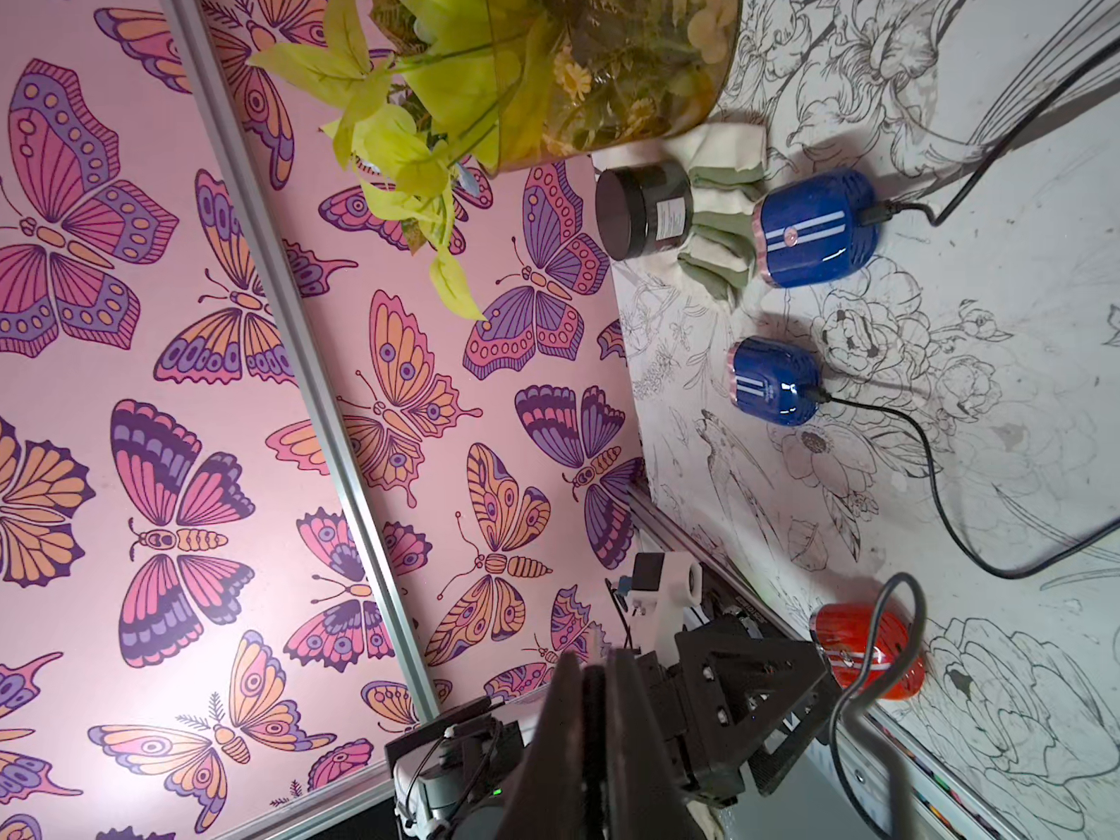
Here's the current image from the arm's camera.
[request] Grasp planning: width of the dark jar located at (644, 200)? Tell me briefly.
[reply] Around 8.4 centimeters across.
